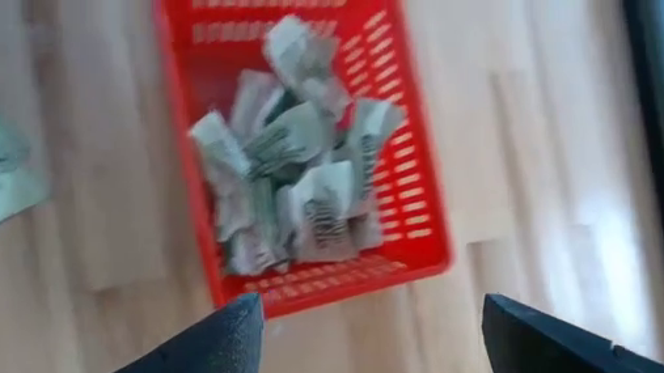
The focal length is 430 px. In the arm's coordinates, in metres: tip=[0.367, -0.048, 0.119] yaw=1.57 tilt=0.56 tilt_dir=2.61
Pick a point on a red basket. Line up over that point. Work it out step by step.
Red basket: pixel (214, 30)
Going straight down, the gripper lands at: (311, 299)
Error right in the image ≈ -0.044 m
Error up in the image ≈ 0.133 m
Image right, in the arm's axes = (cos(yaw), sin(yaw)) = (cos(1.57), sin(1.57)) = (0.001, 1.000)
Image up, in the arm's axes = (-sin(yaw), cos(yaw)) = (-1.000, 0.001)
Move = error right × image right + error up × image up = -0.044 × (0.001, 1.000) + 0.133 × (-1.000, 0.001) = (-0.133, -0.044) m
Goal = tip + move = (0.367, -0.048) + (-0.133, -0.044) = (0.234, -0.092) m
Length of the move = √((-0.133)² + (-0.044)²) = 0.140 m
Lined up before the move (within 0.02 m)? 0.140 ≥ 0.02, so no
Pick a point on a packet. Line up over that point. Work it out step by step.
Packet: pixel (300, 51)
Going straight down, the gripper lands at: (311, 299)
Error right in the image ≈ -0.002 m
Error up in the image ≈ 0.123 m
Image right, in the arm's axes = (cos(yaw), sin(yaw)) = (cos(1.57), sin(1.57)) = (0.001, 1.000)
Image up, in the arm's axes = (-sin(yaw), cos(yaw)) = (-1.000, 0.001)
Move = error right × image right + error up × image up = -0.002 × (0.001, 1.000) + 0.123 × (-1.000, 0.001) = (-0.123, -0.002) m
Goal = tip + move = (0.367, -0.048) + (-0.123, -0.002) = (0.244, -0.050) m
Length of the move = √((-0.123)² + (-0.002)²) = 0.123 m
Lined up before the move (within 0.02 m)? 0.123 ≥ 0.02, so no
